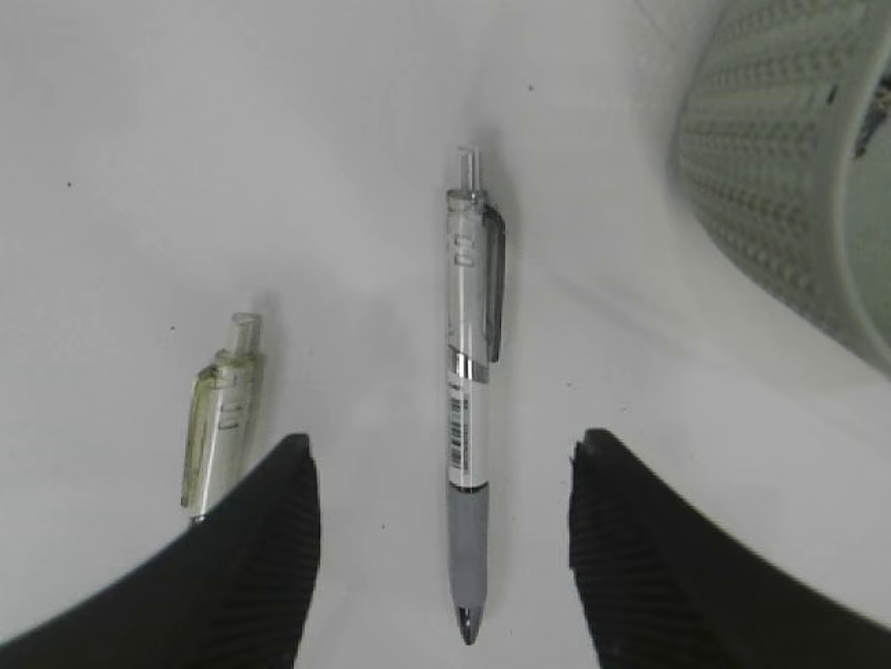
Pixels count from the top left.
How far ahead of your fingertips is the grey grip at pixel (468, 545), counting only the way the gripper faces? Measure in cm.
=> 5.3
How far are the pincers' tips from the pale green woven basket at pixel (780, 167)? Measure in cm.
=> 7.3
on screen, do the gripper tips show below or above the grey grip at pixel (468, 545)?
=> above
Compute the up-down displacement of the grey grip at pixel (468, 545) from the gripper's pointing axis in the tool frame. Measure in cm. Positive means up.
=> -7.3
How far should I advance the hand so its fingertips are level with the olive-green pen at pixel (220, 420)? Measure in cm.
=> 5.7
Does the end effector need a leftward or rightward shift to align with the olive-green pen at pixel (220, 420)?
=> left
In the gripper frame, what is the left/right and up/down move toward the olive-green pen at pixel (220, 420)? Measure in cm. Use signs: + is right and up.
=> (-5.9, -3.0)
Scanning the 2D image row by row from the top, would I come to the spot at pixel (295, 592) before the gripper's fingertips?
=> no
